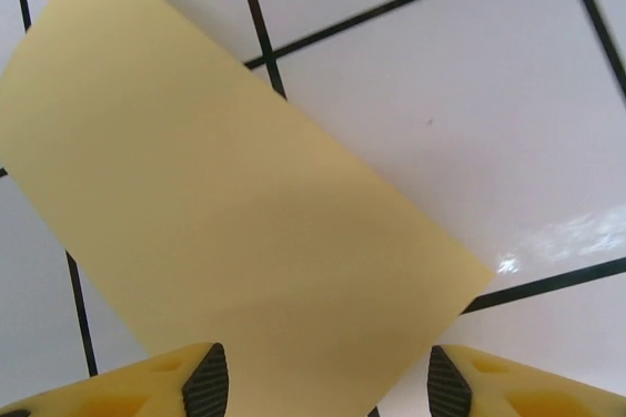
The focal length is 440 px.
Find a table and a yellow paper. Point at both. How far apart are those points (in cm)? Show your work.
Table: pixel (467, 102), depth ~ 13.6 cm
Yellow paper: pixel (234, 235), depth ~ 15.2 cm
Difference in the image plane ~ 8.7 cm
Depth difference = 15.2 - 13.6 = 1.6 cm
Straight-line distance = sqrt(difference in the image plane**2 + depth difference**2) = sqrt(8.7**2 + 1.6**2) = 8.8 cm
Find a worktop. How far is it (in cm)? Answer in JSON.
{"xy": [501, 102], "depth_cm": 13.4}
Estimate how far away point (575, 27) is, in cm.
13.0
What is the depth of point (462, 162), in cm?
13.5
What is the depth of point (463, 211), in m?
0.134
